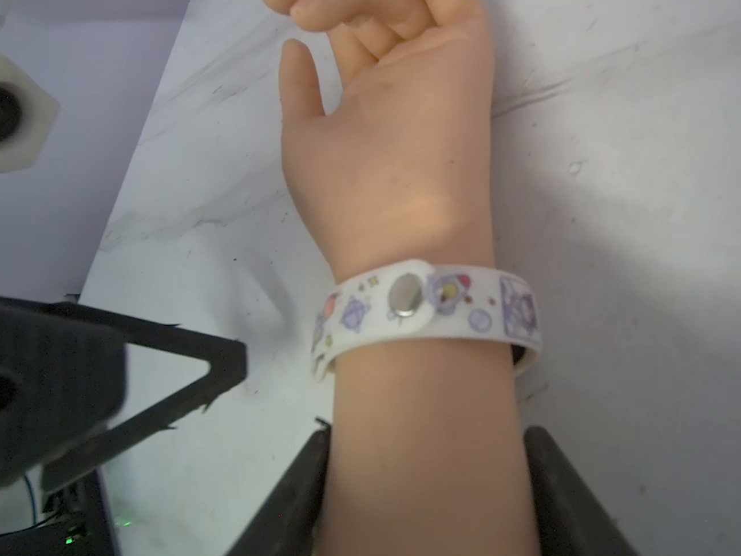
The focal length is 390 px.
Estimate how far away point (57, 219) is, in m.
0.443
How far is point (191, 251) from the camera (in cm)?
27.9
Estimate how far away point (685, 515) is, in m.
0.090
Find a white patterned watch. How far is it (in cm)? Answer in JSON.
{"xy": [412, 299], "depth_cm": 7.9}
